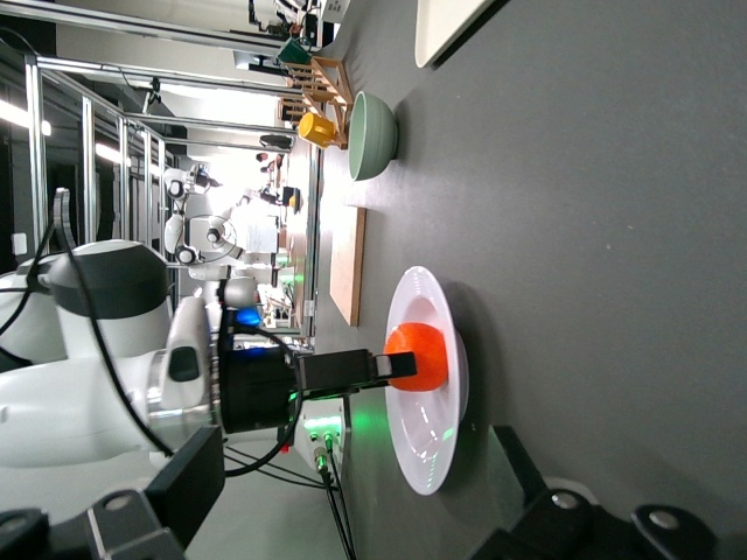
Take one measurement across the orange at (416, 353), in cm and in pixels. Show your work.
Real size: about 6.4 cm
Opposite edges: (416, 322), (416, 391)
Size in pixels = 391 - 322 = 69 px
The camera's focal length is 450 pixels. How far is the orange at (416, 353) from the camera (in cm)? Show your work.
Depth = focal length * real size / size in pixels = 450 * 6.4 / 69 = 41.7 cm
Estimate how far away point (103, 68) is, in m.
1.951
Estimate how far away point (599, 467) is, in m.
0.248
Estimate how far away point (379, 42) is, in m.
0.813
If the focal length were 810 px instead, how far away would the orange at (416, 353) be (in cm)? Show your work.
Depth = focal length * real size / size in pixels = 810 * 6.4 / 69 = 75.1 cm
